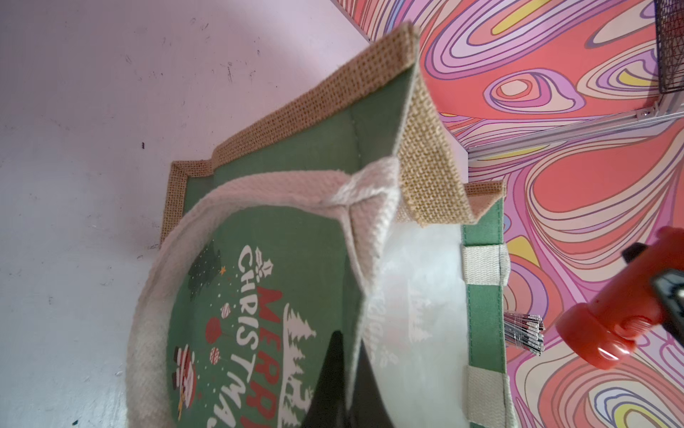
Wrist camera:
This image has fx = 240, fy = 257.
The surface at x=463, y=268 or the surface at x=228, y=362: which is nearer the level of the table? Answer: The surface at x=228, y=362
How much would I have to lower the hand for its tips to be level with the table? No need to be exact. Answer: 20 centimetres
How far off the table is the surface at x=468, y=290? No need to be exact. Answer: 19 centimetres
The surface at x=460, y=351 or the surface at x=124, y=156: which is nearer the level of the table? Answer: The surface at x=124, y=156
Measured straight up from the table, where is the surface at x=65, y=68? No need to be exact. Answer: 0 centimetres
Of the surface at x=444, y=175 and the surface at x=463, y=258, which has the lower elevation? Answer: The surface at x=463, y=258
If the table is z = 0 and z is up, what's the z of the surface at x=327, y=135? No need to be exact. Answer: 20 centimetres
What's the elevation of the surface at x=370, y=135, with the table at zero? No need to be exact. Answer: 22 centimetres
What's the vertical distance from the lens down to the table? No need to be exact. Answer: 27 centimetres
